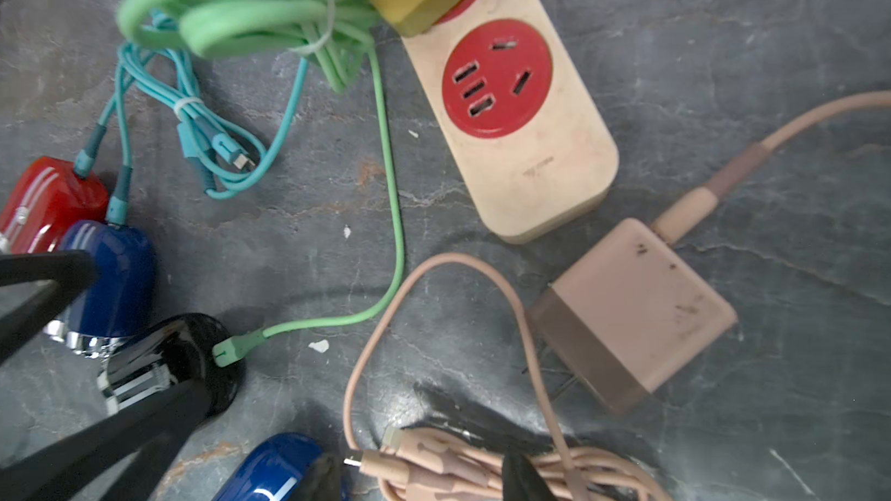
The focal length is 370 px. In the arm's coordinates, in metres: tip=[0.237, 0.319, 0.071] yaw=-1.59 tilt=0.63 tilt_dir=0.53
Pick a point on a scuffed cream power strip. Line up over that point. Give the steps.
Scuffed cream power strip: pixel (520, 121)
Spot straight below the gripper: (475, 403)
Offset right in the picture ≈ 0.023 m
Offset up in the picture ≈ 0.095 m
Picture right, in the arm's axes = (cos(yaw), sin(yaw)) = (cos(-1.59), sin(-1.59)) = (-0.019, -1.000)
Picture up, in the arm's axes = (-sin(yaw), cos(yaw)) = (1.000, -0.019)
Move = offset right × picture right + offset up × picture up = 0.023 × (-0.019, -1.000) + 0.095 × (1.000, -0.019) = (0.095, -0.025) m
Goal = tip + move = (0.237, 0.319) + (0.095, -0.025) = (0.332, 0.294) m
Distance to move = √(0.095² + (-0.025)²) = 0.098 m
Lined up before moving (within 0.02 m)? 0.098 ≥ 0.02, so no
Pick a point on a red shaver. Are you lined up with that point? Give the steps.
Red shaver: pixel (54, 199)
Spot straight below the gripper: (475, 403)
Offset right in the picture ≈ -0.242 m
Offset up in the picture ≈ 0.092 m
Picture right, in the arm's axes = (cos(yaw), sin(yaw)) = (cos(-1.59), sin(-1.59)) = (-0.019, -1.000)
Picture up, in the arm's axes = (-sin(yaw), cos(yaw)) = (1.000, -0.019)
Move = offset right × picture right + offset up × picture up = -0.242 × (-0.019, -1.000) + 0.092 × (1.000, -0.019) = (0.097, 0.240) m
Goal = tip + move = (0.237, 0.319) + (0.097, 0.240) = (0.334, 0.559) m
Distance to move = √(0.097² + 0.240²) = 0.259 m
Lined up (within 0.02 m)? 0.259 ≥ 0.02, so no
